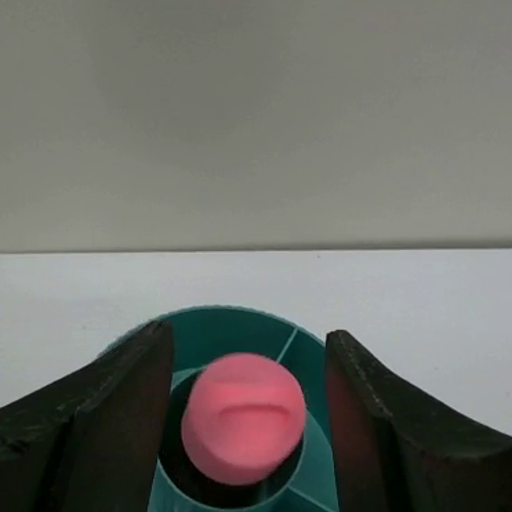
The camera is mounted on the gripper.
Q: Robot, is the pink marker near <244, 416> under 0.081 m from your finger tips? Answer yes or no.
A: yes
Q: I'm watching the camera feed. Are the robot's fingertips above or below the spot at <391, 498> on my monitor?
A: above
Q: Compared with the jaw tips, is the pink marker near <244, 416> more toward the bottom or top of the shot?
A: bottom
